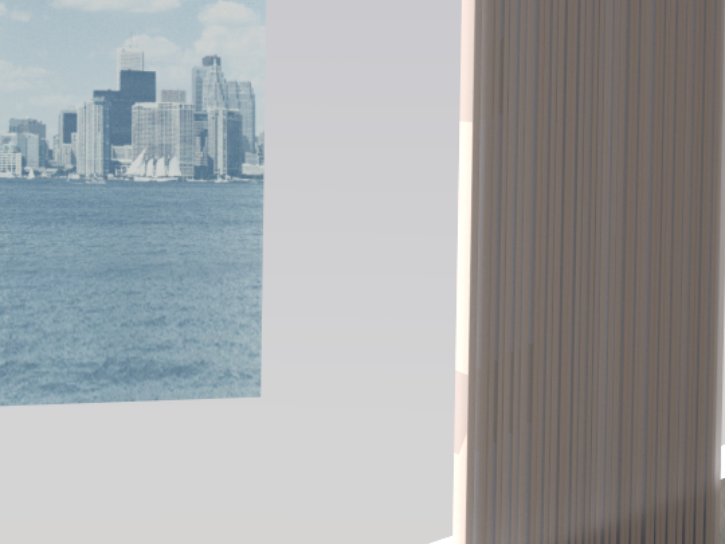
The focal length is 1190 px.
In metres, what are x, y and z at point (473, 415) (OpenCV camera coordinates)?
(0.21, 0.27, 2.33)

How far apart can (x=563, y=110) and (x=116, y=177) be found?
29758mm

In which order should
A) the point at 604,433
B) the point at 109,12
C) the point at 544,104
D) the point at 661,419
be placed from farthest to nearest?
the point at 109,12 → the point at 661,419 → the point at 604,433 → the point at 544,104

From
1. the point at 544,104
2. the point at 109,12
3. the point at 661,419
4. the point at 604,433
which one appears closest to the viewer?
the point at 544,104

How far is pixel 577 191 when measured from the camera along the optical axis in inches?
101

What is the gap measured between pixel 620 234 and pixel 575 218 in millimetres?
187

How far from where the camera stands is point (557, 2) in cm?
249

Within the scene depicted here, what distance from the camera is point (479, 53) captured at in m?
2.28

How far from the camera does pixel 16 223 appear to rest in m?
30.6

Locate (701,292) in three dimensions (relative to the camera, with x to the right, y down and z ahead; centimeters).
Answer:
(84, 5, 304)

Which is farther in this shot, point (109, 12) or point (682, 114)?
point (109, 12)

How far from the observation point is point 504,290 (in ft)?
7.81

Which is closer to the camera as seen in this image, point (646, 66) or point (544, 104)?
point (544, 104)

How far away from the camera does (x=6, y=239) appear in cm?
3056

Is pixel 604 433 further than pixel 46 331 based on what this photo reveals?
No

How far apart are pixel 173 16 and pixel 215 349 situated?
359 inches

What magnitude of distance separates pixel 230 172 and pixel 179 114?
2.11 meters

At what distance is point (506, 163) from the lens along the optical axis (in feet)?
7.81

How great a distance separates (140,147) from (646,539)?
29.7 meters

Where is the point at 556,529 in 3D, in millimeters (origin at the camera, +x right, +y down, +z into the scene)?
(410, 545, 2598)

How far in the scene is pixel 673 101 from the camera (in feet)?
9.43

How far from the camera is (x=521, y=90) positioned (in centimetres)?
239

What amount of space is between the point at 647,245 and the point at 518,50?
2.27ft
